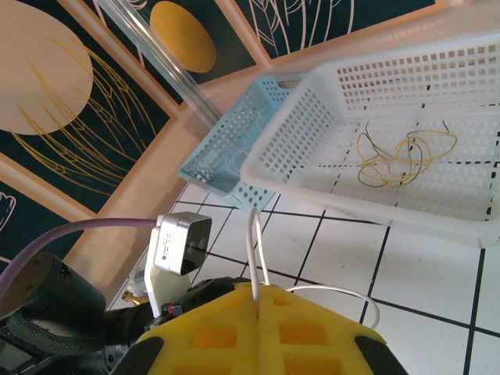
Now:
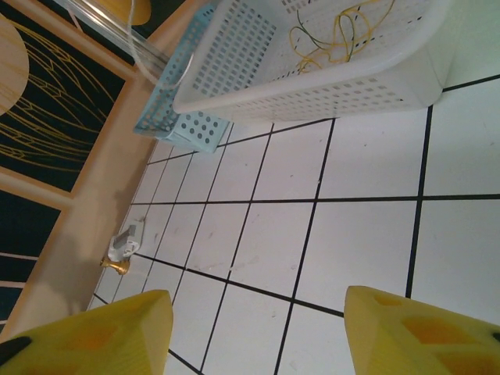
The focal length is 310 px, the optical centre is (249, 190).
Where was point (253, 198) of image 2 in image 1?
[300, 276]
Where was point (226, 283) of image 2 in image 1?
hidden
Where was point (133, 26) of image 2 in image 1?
[189, 72]
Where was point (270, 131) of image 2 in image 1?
[321, 215]
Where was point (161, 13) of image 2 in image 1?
[222, 70]
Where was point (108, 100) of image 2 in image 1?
[151, 132]
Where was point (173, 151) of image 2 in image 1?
[208, 197]
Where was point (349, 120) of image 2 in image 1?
[404, 233]
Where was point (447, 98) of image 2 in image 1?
[499, 244]
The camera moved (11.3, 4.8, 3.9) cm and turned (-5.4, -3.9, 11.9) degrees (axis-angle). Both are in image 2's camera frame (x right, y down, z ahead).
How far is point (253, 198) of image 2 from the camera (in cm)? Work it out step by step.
Same point in image 1: (300, 276)
Lens distortion: small
Corrected for the turn = (300, 276) rotated by (5.4, 3.9, -11.9) degrees = (334, 232)
Disparity in x = 334 − 253 = 81 px
Pixels from centre = 334 − 249 = 85 px
Depth = (focal length × move right − pixels from centre × move ahead) ÷ disparity = (310 × 11.3 − 85 × 3.9) ÷ 81 = (3503 − 331.5) ÷ 81 = 3171.5 ÷ 81 = 39.2 cm
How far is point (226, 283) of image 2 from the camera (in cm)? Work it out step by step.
Same point in image 1: hidden, so can't triangulate
Estimated depth ≈ 35.9 cm
